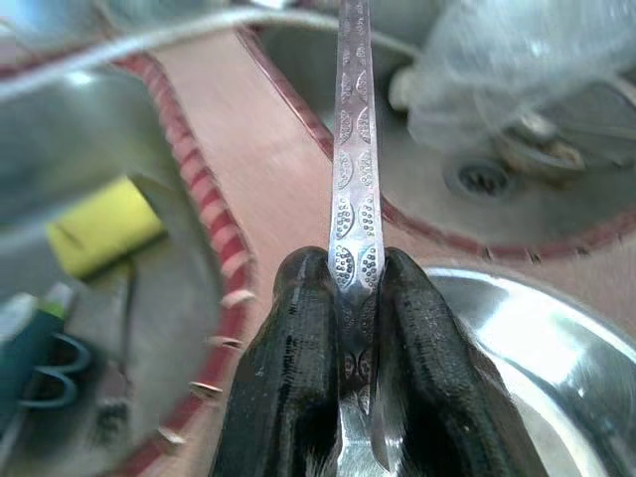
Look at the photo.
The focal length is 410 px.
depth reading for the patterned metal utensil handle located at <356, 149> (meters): 0.10
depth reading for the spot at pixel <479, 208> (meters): 0.40
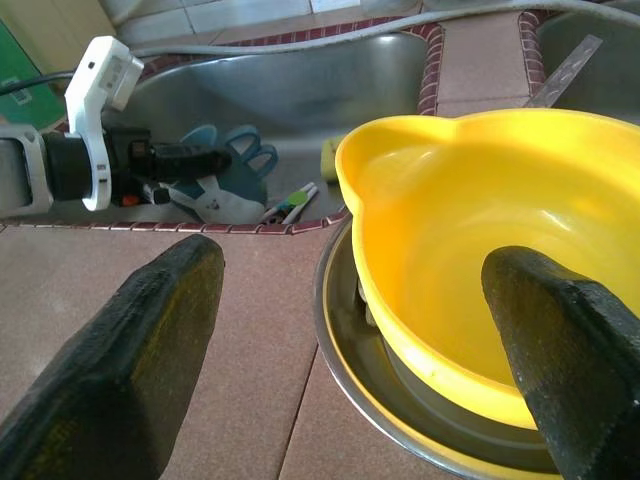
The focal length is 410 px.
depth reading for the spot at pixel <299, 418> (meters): 0.16
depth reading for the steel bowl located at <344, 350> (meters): 0.15
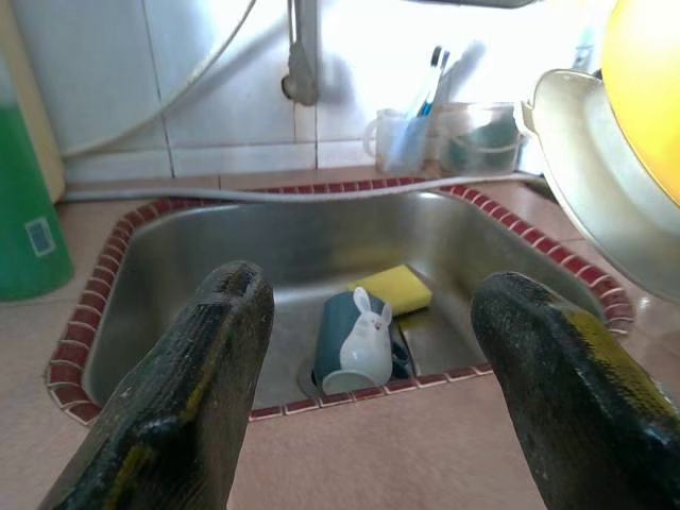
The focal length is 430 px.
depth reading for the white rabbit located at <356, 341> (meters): 0.41
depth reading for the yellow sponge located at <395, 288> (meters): 0.56
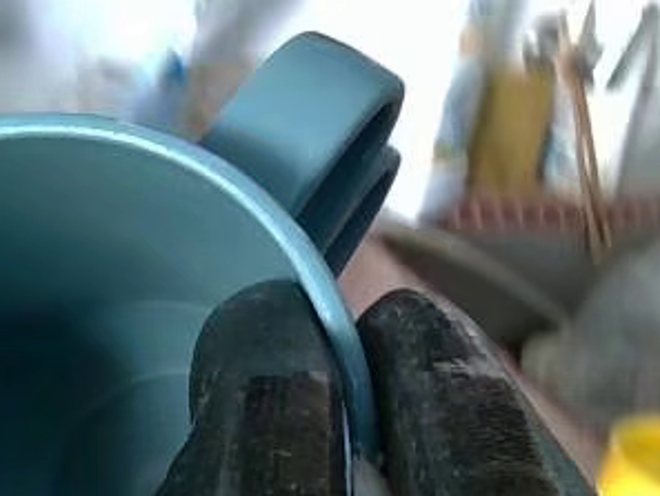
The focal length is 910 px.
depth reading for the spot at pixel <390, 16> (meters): 0.58
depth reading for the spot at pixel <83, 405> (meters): 0.16
